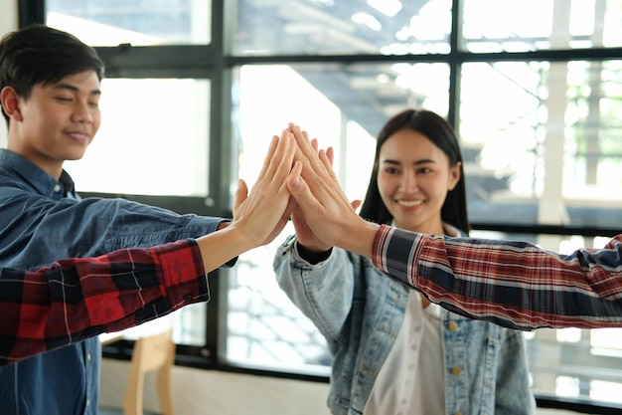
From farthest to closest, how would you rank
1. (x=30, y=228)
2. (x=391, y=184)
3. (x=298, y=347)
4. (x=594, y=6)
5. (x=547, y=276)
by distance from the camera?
(x=298, y=347), (x=594, y=6), (x=391, y=184), (x=30, y=228), (x=547, y=276)

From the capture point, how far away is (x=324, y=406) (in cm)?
278

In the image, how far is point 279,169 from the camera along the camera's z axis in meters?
1.15

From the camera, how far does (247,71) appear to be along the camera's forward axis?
2.96 m

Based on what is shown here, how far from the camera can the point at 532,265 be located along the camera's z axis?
0.94 meters

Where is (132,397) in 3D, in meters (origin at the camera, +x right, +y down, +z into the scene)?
(-0.71, 0.75, 2.54)

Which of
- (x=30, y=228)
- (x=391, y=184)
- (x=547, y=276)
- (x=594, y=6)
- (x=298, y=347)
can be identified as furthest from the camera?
(x=298, y=347)

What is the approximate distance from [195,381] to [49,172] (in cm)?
196

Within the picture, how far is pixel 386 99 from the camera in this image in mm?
2836

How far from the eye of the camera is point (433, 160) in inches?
60.9

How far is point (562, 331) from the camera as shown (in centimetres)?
263

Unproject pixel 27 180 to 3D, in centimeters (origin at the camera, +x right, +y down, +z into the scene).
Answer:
(-54, -5, 121)

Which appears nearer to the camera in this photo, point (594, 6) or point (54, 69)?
point (54, 69)

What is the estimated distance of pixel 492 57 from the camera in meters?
2.59

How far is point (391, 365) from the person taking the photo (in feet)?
4.49

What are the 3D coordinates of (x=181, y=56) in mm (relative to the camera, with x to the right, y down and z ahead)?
(-599, -697, 2965)

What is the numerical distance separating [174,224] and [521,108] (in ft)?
6.40

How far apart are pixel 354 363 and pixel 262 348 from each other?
173 cm

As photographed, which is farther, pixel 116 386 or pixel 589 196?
pixel 116 386

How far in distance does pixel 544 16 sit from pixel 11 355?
2409 mm

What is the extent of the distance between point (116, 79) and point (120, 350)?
130cm

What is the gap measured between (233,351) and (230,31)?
1.50 meters
